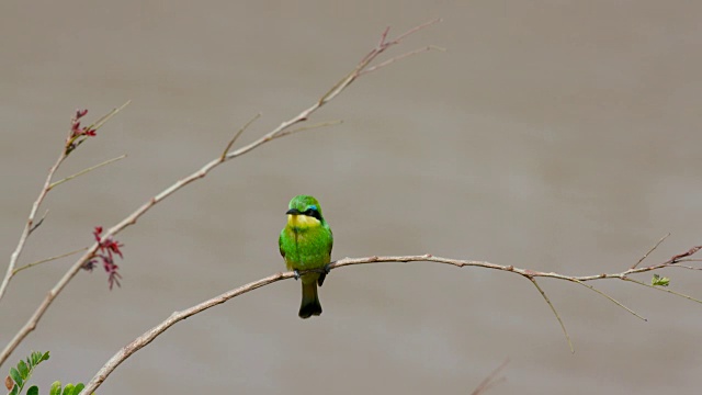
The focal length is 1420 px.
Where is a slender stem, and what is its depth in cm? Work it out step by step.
Location: (611, 298)
Edges: (575, 280), (646, 320)
Apparent span = sqrt((646 - 575)**2 + (320 - 280)**2) = 81 px
Physical span ~ 9.4 cm
Distance = focal length * physical span / apparent span = 1420 * 9.4 / 81 = 164.8 cm
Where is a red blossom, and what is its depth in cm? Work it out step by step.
Location: (105, 256)
Edges: (99, 226), (111, 289)
Apparent span = sqrt((111 - 99)**2 + (289 - 226)**2) = 64 px
Physical span ~ 5.9 cm
Distance = focal length * physical span / apparent span = 1420 * 5.9 / 64 = 130.9 cm
